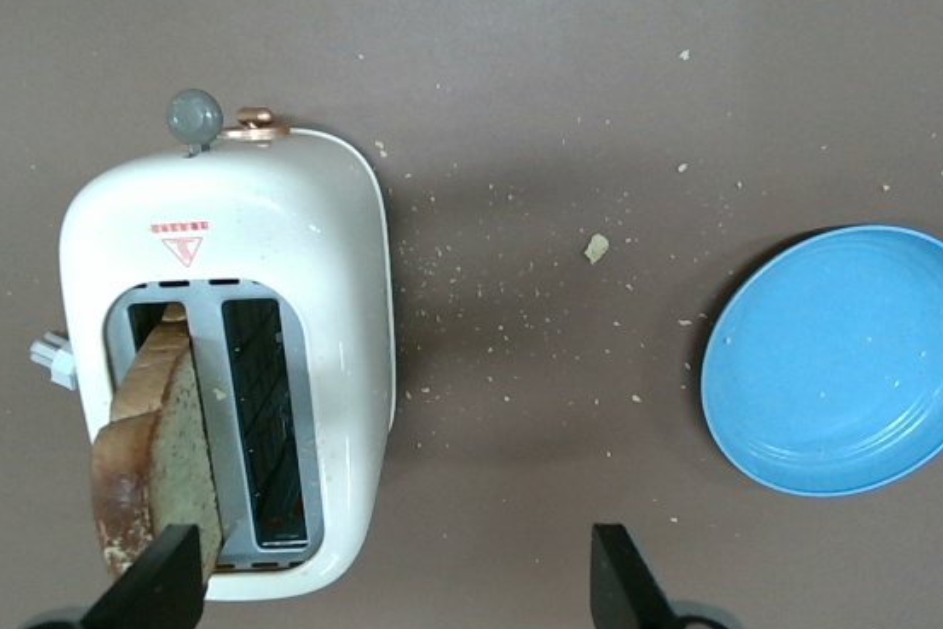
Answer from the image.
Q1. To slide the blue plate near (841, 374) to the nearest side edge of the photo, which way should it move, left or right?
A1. Right

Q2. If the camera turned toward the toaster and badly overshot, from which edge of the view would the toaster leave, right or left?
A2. Right

